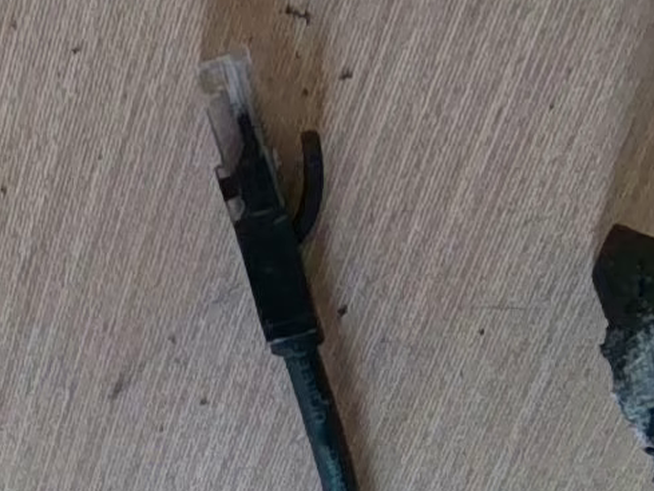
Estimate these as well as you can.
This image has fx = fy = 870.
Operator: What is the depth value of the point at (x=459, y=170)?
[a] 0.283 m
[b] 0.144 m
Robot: b
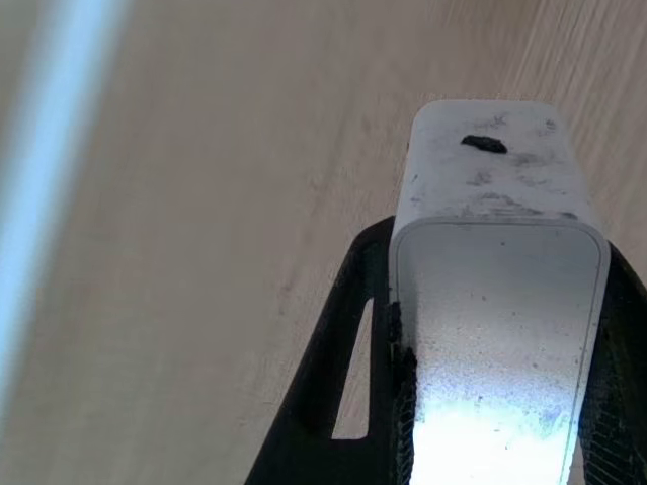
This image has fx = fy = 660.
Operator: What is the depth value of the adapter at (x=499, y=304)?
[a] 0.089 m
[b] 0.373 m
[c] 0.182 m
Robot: a
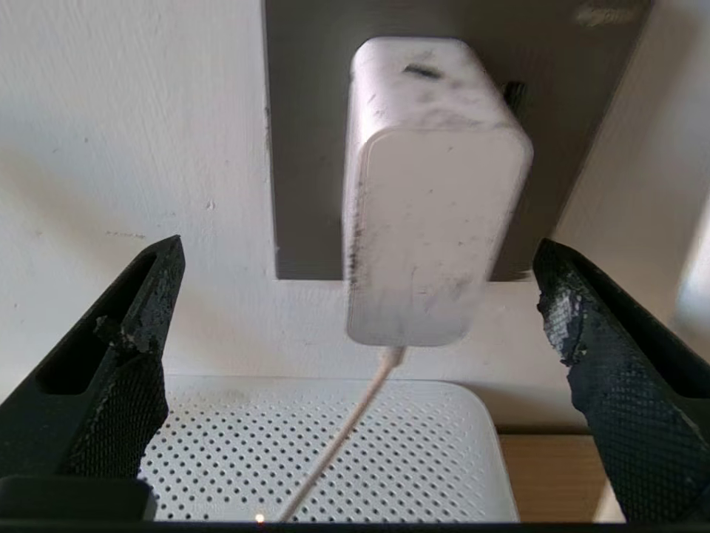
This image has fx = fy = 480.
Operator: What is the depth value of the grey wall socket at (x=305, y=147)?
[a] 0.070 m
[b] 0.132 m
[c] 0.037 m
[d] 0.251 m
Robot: b
